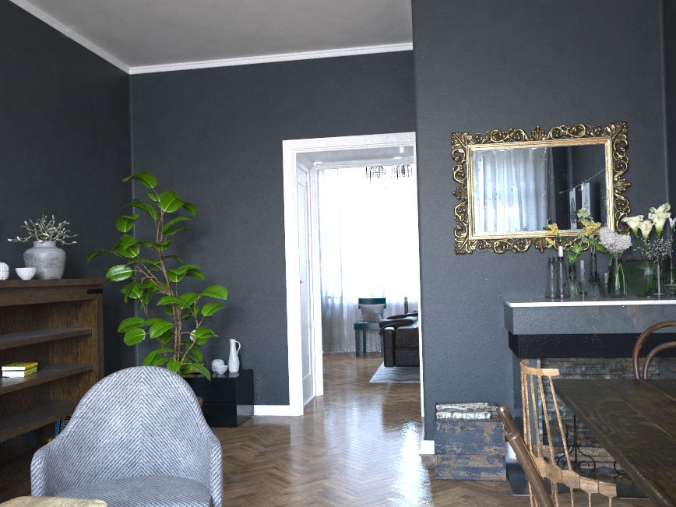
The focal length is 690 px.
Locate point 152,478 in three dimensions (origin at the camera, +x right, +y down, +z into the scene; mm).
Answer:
(-687, 832, 2521)

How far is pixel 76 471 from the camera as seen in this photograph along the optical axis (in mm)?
2482

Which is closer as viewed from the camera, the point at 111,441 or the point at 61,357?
the point at 111,441

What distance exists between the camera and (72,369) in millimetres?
4187

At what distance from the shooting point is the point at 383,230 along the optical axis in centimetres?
1018

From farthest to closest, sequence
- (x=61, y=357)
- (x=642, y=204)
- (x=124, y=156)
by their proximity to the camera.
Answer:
1. (x=124, y=156)
2. (x=61, y=357)
3. (x=642, y=204)

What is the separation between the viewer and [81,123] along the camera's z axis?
16.9ft

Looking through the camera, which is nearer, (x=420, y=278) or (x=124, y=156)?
(x=420, y=278)

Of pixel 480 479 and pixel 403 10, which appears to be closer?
pixel 480 479

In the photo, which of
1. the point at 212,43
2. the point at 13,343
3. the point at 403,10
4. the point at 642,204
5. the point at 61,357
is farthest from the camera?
the point at 212,43

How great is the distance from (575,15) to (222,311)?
3462mm

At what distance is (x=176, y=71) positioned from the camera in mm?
5933

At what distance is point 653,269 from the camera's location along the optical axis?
384 cm

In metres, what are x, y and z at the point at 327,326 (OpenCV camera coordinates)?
(-0.16, 1.09, 10.29)

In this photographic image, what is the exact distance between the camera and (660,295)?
12.5ft

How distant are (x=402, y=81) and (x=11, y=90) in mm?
2915

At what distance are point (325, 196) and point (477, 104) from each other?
6.06 meters

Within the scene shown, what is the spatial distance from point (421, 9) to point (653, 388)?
9.65 ft

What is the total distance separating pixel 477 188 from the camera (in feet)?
14.3

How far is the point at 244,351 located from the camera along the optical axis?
5776 mm

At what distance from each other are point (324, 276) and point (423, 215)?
234 inches

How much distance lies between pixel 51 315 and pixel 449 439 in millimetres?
2707

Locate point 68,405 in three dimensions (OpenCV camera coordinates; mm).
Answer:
(-1711, 963, 4317)
